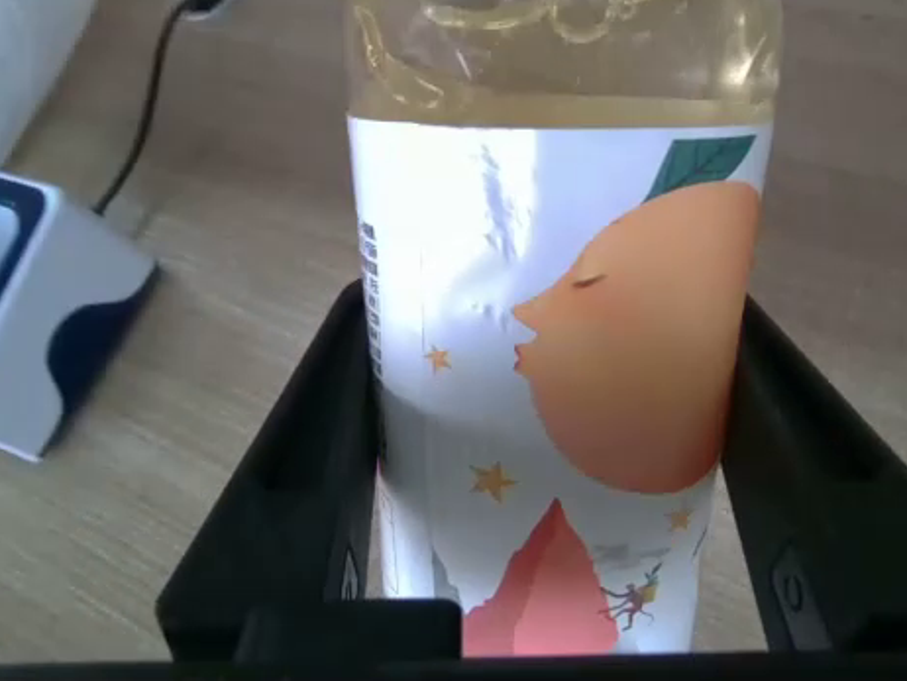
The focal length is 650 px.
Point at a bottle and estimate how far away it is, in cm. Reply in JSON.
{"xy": [564, 93], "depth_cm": 8.0}
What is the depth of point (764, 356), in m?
0.106
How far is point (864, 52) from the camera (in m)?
0.302
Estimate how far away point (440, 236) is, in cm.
8.8
